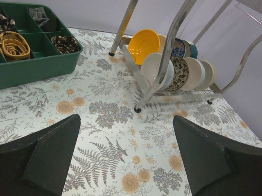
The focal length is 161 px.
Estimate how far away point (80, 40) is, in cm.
59.9
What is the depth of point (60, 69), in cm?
43.3
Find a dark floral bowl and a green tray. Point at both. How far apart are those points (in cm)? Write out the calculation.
Dark floral bowl: at (178, 72), depth ~ 49.7 cm
Green tray: at (36, 69), depth ~ 38.0 cm
Difference in the image plane ~ 37.6 cm
Depth difference = 49.7 - 38.0 = 11.7 cm
Distance = sqrt(difference in the image plane**2 + depth difference**2) = sqrt(37.6**2 + 11.7**2) = 39.4 cm
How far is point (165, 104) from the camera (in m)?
0.567
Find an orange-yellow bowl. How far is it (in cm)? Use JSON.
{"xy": [143, 44], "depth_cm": 56.7}
